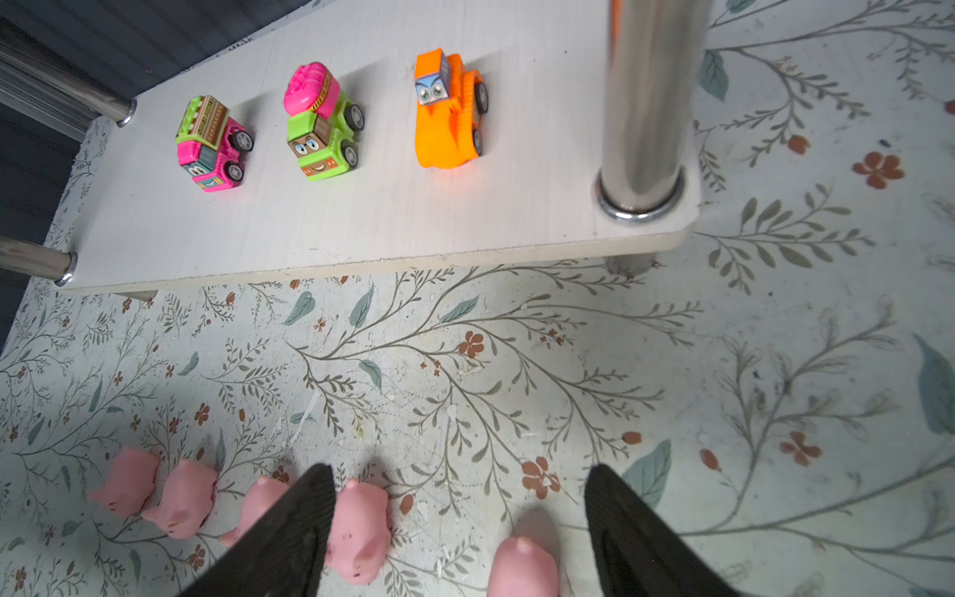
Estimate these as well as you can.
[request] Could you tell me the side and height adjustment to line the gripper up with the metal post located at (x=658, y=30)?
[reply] Right: 39 mm, then up: 101 mm
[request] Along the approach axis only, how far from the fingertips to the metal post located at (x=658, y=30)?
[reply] Approx. 17 mm
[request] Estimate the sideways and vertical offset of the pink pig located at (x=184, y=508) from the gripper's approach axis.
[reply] Left: 190 mm, then down: 144 mm
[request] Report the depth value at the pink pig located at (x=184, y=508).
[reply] Approx. 232 mm
